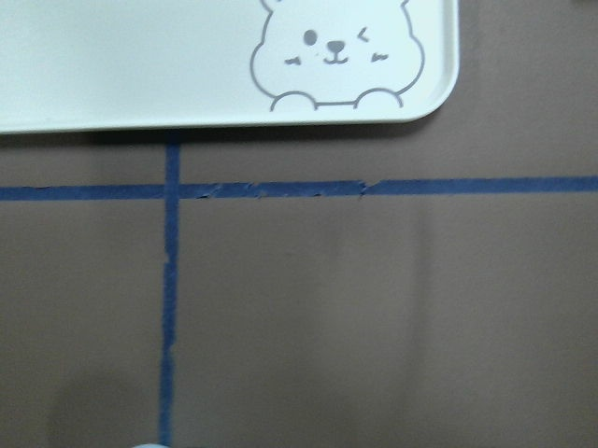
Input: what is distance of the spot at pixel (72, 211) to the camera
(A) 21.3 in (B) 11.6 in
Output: (B)
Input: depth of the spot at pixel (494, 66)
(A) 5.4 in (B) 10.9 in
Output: (B)
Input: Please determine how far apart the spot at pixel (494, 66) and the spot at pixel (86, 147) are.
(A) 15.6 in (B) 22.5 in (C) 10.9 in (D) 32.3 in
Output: (C)
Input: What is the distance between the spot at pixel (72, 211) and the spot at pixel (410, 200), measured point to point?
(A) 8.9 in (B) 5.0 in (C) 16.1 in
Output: (A)
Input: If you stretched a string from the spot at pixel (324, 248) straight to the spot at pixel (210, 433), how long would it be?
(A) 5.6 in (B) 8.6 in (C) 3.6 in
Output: (A)
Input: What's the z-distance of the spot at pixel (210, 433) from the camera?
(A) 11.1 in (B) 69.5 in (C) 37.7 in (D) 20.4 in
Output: (A)
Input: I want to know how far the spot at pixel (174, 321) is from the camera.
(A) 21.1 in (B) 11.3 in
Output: (B)
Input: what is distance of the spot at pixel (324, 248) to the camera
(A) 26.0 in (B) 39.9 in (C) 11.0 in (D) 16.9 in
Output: (C)
